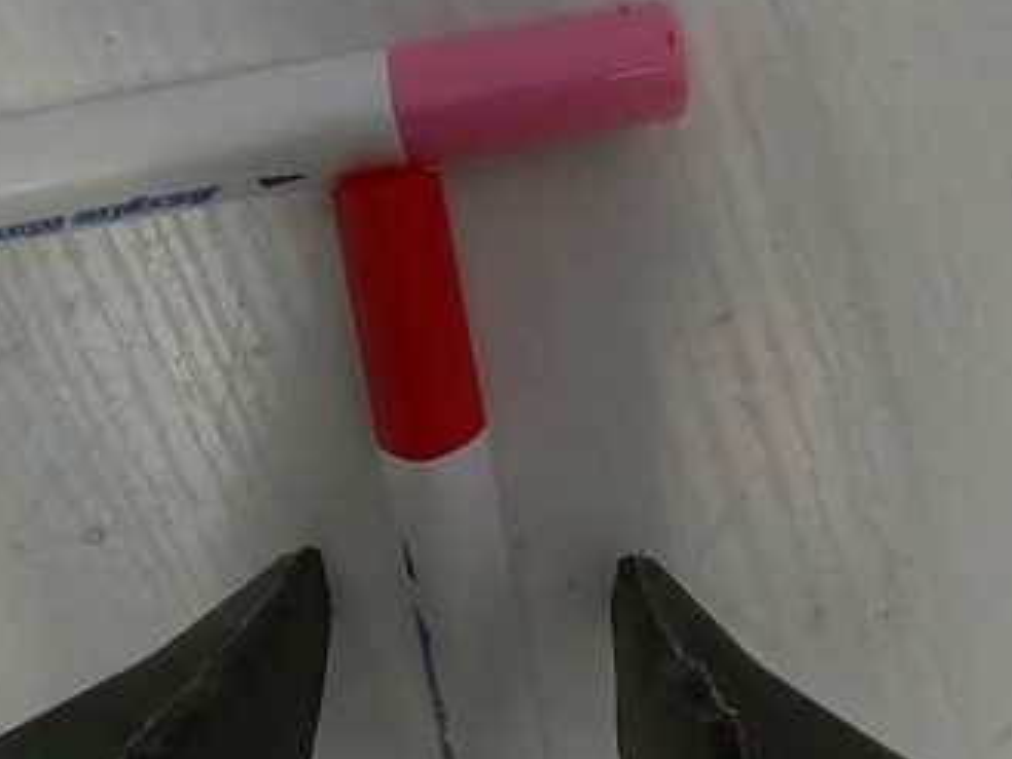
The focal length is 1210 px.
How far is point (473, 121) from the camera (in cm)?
12.4
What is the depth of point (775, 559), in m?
0.15
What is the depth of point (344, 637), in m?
0.15
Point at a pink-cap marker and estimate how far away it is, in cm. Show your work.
Location: (109, 161)
Edge pixels: (97, 103), (120, 221)
Apparent span = √((120 − 97)² + (221 − 103)²) = 120 px
Real span ≈ 1.3 cm
Depth = focal length × real span / apparent span = 1210 × 1.3 / 120 = 13.1 cm
